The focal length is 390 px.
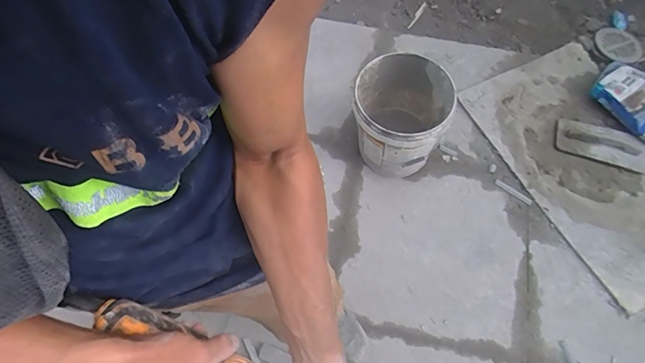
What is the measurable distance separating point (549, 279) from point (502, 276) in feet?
0.45

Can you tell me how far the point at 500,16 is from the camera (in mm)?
1615

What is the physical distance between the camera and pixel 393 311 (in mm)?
1169

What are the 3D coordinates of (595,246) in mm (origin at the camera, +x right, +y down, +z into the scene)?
(828, 197, 1174)

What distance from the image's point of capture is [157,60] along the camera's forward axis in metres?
0.19

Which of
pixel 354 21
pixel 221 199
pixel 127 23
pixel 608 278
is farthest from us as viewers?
pixel 354 21

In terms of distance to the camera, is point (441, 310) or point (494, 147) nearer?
point (441, 310)

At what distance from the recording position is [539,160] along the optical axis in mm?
1283

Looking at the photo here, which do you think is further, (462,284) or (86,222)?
(462,284)

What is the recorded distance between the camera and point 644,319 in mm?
1082

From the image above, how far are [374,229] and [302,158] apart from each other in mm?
941

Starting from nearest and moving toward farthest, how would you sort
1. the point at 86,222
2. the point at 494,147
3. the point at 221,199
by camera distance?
the point at 86,222, the point at 221,199, the point at 494,147

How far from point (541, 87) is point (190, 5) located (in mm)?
1518

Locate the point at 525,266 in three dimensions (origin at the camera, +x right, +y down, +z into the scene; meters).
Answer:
(0.613, 0.257, 1.177)

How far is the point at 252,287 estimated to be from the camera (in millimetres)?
507

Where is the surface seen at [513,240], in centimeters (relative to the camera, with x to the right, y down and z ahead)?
(60.1, 18.4, 122.2)

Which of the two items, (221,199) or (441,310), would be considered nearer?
(221,199)

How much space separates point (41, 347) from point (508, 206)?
1.26 metres

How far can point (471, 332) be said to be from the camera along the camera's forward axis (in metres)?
1.13

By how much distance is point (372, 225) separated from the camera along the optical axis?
4.208 feet

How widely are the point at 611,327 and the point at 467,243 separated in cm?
43.7

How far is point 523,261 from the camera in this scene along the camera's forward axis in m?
1.19

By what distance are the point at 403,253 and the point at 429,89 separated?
528mm
